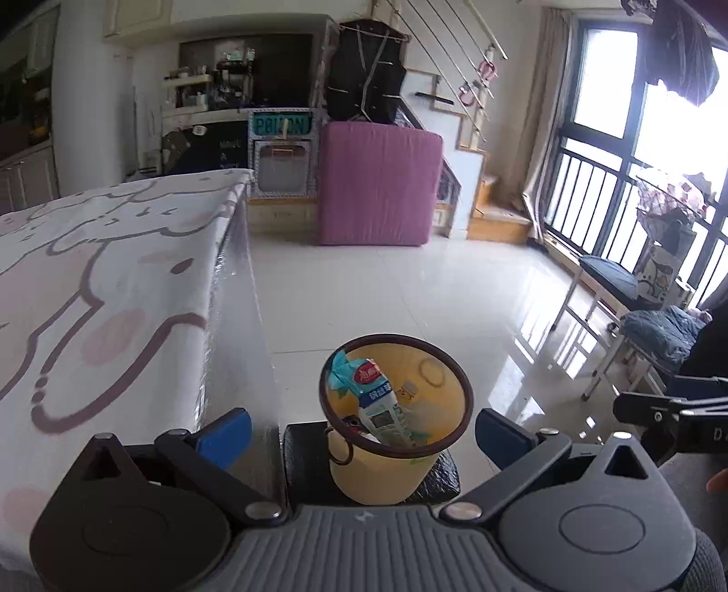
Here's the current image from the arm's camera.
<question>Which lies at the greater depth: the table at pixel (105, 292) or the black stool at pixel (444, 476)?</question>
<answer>The black stool.</answer>
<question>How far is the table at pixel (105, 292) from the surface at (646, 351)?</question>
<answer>Approx. 1.38 meters.</answer>
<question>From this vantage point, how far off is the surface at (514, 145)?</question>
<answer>Approx. 2.41 meters.</answer>
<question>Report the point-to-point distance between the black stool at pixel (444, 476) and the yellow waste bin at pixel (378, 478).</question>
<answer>Approx. 0.25 meters.</answer>
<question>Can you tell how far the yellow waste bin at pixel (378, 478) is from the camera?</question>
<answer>Approx. 0.52 meters.</answer>
